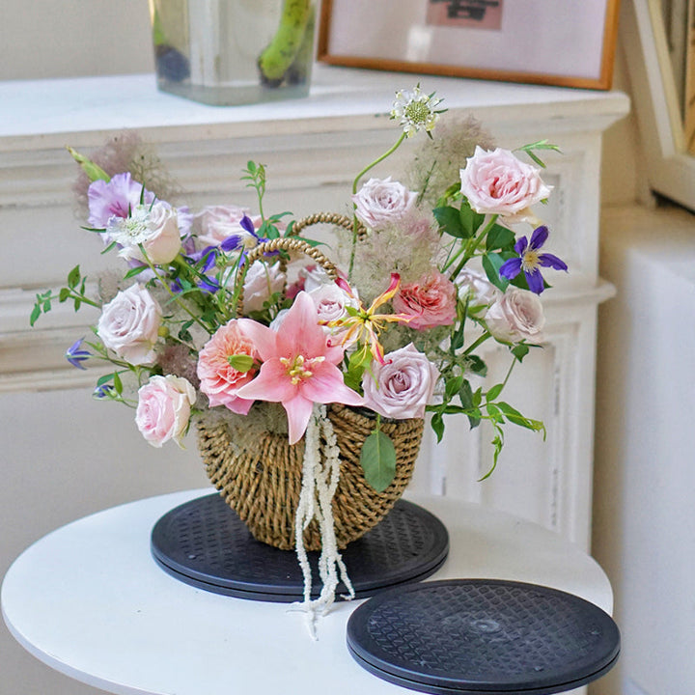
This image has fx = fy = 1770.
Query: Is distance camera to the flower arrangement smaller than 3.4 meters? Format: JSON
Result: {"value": true}
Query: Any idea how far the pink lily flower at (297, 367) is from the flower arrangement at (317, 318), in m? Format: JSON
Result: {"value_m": 0.05}
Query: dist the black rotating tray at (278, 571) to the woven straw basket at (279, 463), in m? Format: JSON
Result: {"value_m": 0.12}
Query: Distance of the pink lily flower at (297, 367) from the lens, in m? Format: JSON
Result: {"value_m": 1.69}
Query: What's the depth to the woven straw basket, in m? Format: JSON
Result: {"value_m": 1.78}
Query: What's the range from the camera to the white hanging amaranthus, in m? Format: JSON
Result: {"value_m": 1.78}
